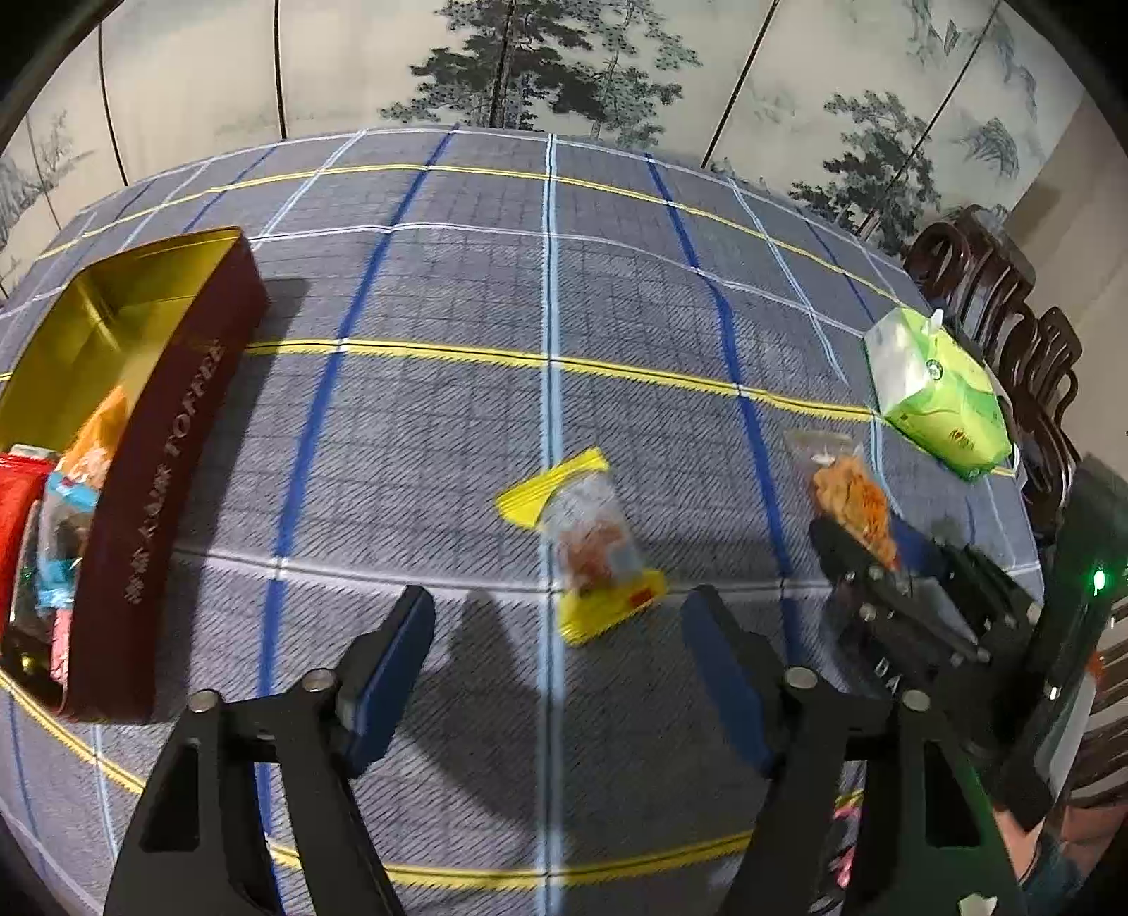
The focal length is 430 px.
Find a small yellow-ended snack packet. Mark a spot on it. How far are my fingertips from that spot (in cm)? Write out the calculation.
Where the fingertips would meet: at (561, 591), depth ≈ 13.1 cm
Small yellow-ended snack packet: at (569, 504), depth ≈ 15.0 cm
Forward = object depth − fingertip depth = 15.0 − 13.1 = 1.9 cm
Right of the fingertips ≈ 0.3 cm
Down from the fingertips ≈ -2.6 cm
Distance = √(forward² + right² + down²) = √(1.9² + 0.3² + (-2.6)²) = 3.2 cm
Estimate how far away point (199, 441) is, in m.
0.143
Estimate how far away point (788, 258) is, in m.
0.321
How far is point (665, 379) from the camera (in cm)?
21.1
